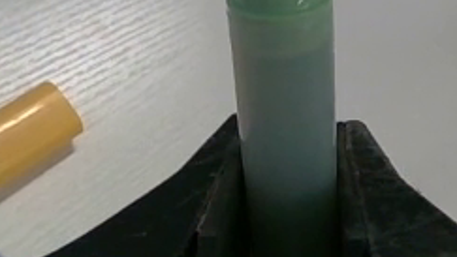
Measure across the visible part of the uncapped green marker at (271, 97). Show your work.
Actual size: about 1.4 cm
Endpoints: (236, 99), (334, 95)
Apparent size = sqrt((334 - 236)^2 + (99 - 95)^2) = 98 px
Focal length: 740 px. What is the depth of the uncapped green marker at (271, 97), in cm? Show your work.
Distance from the camera = focal length * actual size / apparent size = 740 * 1.4 / 98 = 10.6 cm
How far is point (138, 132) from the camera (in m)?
0.30
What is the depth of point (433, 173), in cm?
35.8
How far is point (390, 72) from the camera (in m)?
0.37
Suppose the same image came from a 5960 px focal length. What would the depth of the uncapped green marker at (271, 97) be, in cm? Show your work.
Distance from the camera = focal length * actual size / apparent size = 5960 * 1.4 / 98 = 85.1 cm
